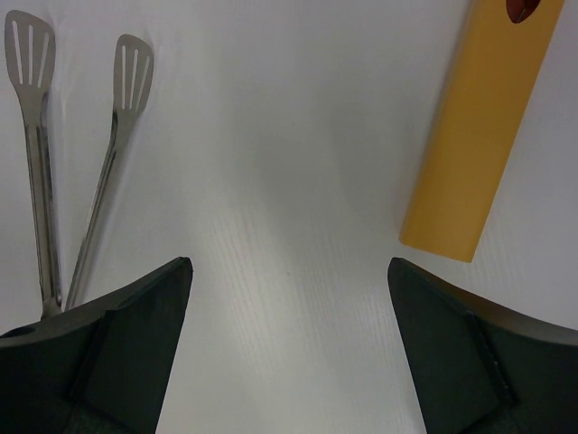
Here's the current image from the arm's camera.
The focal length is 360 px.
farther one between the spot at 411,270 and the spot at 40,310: the spot at 40,310
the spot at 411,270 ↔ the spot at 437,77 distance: 0.188 m
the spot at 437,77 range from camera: 0.253 m
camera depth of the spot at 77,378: 0.072 m
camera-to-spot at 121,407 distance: 0.090 m
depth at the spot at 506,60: 0.224 m
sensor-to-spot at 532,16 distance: 0.217 m
